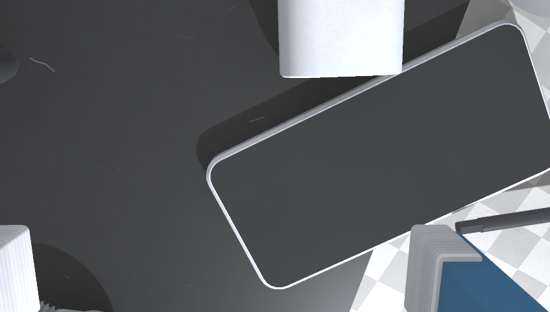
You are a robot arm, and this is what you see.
Question: How distant is the phone at (387,156) from the spot at (55,298)? Use meters.
Answer: 0.170

Question: Give the depth of the charger at (340,38) relative to the camera. Use meters.
Answer: 0.127

Question: The phone at (387,156) is less than 0.43 m from camera, true?
Answer: Yes

